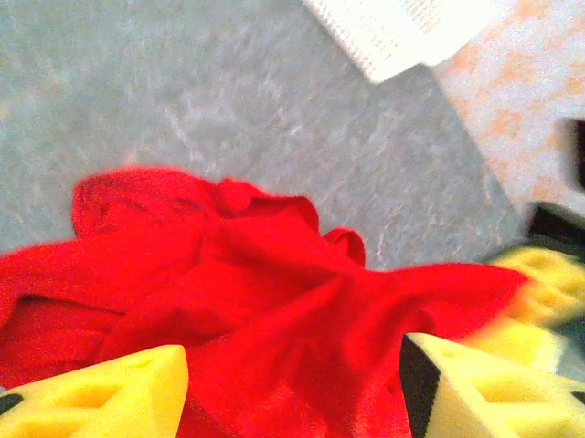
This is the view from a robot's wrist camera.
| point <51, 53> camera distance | 14 in |
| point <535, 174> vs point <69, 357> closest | point <69, 357> |
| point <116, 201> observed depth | 13 in |
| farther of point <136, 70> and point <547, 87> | point <547, 87> |
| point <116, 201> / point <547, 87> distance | 26 in |
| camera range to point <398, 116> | 22 in |
